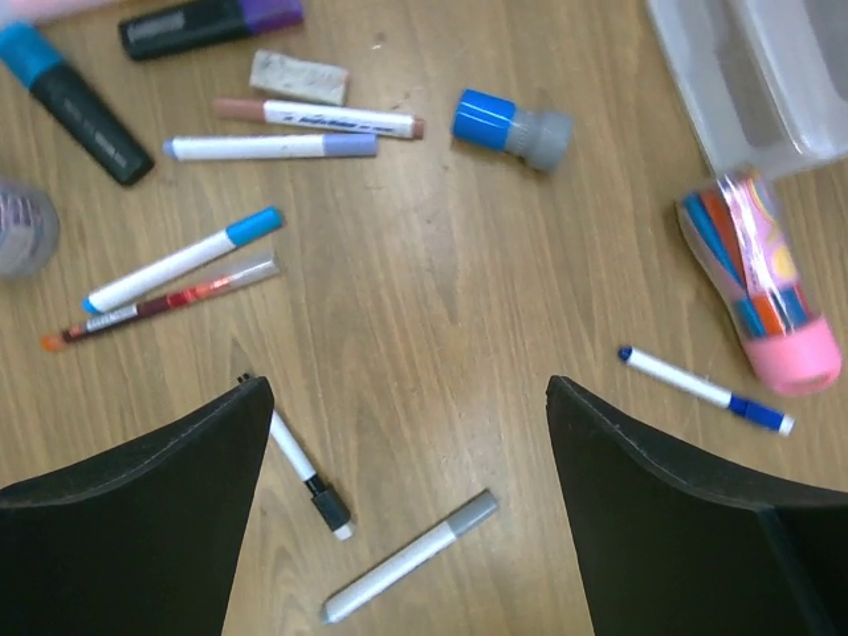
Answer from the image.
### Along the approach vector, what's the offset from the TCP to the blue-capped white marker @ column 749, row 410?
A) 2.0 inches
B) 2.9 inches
B

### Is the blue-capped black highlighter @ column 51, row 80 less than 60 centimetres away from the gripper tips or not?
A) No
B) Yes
B

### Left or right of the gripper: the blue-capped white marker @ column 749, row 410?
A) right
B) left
A

